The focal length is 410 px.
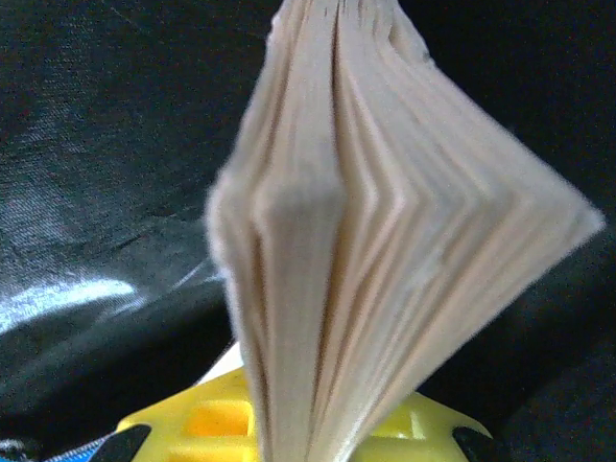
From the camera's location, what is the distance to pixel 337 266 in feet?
0.19

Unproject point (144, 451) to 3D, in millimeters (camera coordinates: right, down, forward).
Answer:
(-23, 31, 56)

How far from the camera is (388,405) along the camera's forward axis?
6.0 cm

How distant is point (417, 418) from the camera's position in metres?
0.07

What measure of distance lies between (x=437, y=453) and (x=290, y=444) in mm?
21

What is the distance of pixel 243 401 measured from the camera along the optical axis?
0.232 ft

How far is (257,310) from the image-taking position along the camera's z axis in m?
0.06

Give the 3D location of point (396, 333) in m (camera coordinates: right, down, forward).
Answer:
(0.012, 0.014, 0.058)

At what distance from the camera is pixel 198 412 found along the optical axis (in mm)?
69

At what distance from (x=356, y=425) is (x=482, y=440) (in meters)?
0.02

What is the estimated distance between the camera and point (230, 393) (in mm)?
73

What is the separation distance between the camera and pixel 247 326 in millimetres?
55

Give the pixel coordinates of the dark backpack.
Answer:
[89, 139]
